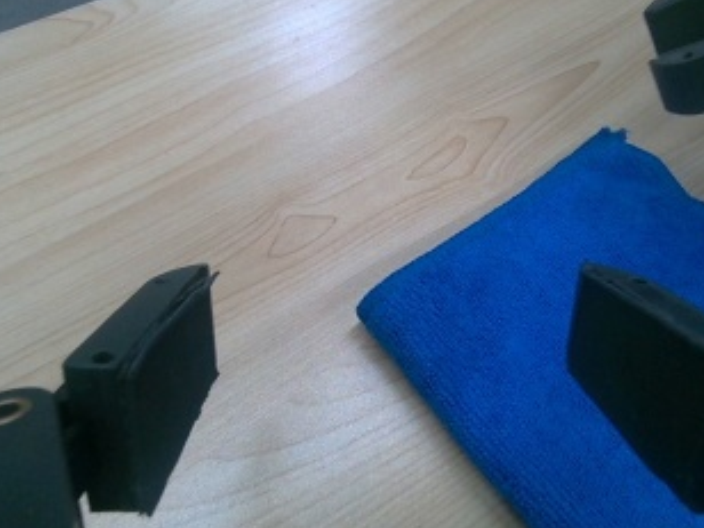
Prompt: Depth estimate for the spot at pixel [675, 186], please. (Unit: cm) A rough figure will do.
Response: roughly 21 cm

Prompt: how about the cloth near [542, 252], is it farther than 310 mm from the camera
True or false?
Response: false

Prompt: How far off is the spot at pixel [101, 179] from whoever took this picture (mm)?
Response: roughly 201 mm

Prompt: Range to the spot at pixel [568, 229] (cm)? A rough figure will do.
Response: roughly 20 cm

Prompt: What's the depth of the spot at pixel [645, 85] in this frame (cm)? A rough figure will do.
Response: roughly 25 cm

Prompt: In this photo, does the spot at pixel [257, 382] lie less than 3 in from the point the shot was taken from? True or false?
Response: false

